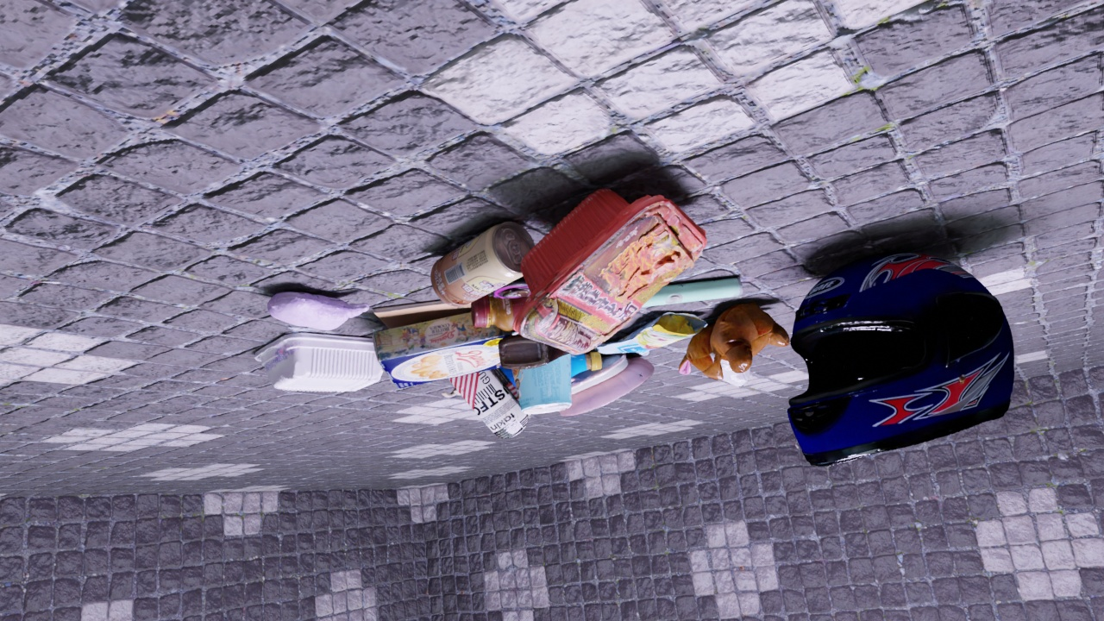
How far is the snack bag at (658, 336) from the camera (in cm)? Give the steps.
Edges: (601, 353), (699, 317)
Real span ≈ 16.9 cm
Span in pixels = √((699 - 601)² + (353 - 317)²) = 104 px
Focal length ≈ 790 px
Depth = focal length × real span / span in pixels = 790 × 16.9 / 104 = 128.4 cm
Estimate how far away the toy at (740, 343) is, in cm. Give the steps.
Edges: (679, 373), (757, 304)
Real span ≈ 16.6 cm
Span in pixels = √((757 - 679)² + (373 - 304)²) = 104 px
Depth = focal length × real span / span in pixels = 790 × 16.6 / 104 = 126.1 cm
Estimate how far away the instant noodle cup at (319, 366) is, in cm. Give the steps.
Edges: (255, 360), (380, 363)
Real span ≈ 18.2 cm
Span in pixels = √((380 - 255)² + (363 - 360)²) = 125 px
Depth = focal length × real span / span in pixels = 790 × 18.2 / 125 = 115.0 cm
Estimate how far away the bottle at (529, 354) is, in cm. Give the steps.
Edges: (499, 357), (567, 352)
Real span ≈ 9.2 cm
Span in pixels = √((567 - 499)² + (357 - 352)²) = 68 px
Depth = focal length × real span / span in pixels = 790 × 9.2 / 68 = 106.9 cm
